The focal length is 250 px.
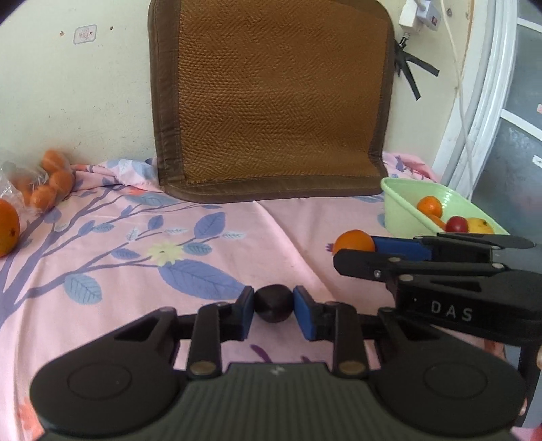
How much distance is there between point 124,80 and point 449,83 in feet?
2.15

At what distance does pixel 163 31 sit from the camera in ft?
0.69

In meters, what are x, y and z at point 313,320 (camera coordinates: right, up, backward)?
(0.016, -0.038, -0.106)

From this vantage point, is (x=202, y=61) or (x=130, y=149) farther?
(x=130, y=149)

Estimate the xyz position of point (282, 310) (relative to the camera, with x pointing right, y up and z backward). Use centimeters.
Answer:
(0.3, -4.4, -14.1)

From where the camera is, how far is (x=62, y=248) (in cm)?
17.1

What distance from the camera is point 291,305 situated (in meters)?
0.14

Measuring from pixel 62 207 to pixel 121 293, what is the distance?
0.18m

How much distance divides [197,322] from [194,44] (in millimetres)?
315

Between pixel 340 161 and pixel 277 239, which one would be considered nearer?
pixel 277 239

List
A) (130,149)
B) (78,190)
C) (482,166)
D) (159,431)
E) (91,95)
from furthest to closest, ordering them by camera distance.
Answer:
(482,166)
(130,149)
(78,190)
(91,95)
(159,431)

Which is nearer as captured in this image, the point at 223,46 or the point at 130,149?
the point at 223,46

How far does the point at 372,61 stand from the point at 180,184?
34.9cm

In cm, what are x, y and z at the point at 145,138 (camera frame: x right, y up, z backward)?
(-18.4, 13.3, -30.0)

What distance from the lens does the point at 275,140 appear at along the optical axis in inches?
13.88

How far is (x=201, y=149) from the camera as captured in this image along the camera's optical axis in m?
0.33

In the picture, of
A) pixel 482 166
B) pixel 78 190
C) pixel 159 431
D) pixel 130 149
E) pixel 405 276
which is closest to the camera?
pixel 159 431

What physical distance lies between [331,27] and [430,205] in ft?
0.95

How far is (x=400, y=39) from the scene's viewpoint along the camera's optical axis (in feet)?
1.03

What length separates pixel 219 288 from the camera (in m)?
0.18

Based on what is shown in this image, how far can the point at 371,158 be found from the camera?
433 millimetres

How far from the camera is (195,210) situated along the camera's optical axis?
0.26m

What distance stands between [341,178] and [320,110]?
0.11 metres
